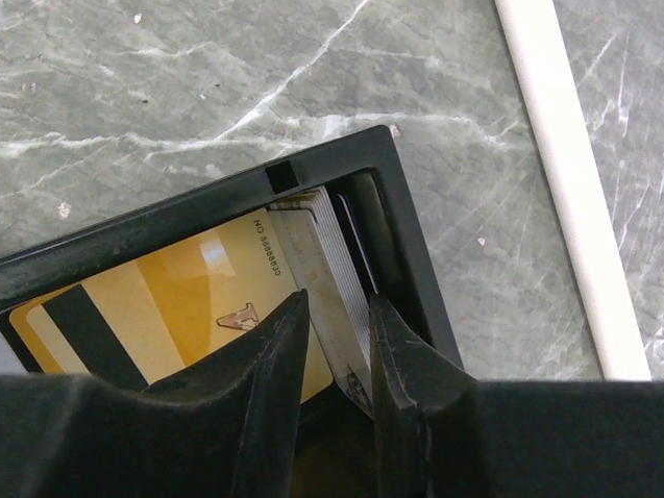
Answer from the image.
Is the spot at pixel <487, 455> or the spot at pixel <645, 248> the nearer one?
=> the spot at pixel <487, 455>
Tell me if the spot at pixel <172, 151> is nearer to the camera than 0.08 meters. Return a boolean.
=> false
How far is the spot at pixel <345, 400> from me, looking through this camera?
=> 0.197 meters
what is distance of the spot at pixel <494, 285> to the camera
=> 0.245 meters
Where along the depth axis is the spot at pixel <385, 330>, counting from the camera?
=> 0.107 meters
Tell me the distance from the viewpoint to the spot at pixel <92, 239>.
=> 0.099 meters
How far would I have to move to get from the spot at pixel <494, 285> to the spot at pixel <172, 151> in a straight line?
=> 0.175 meters
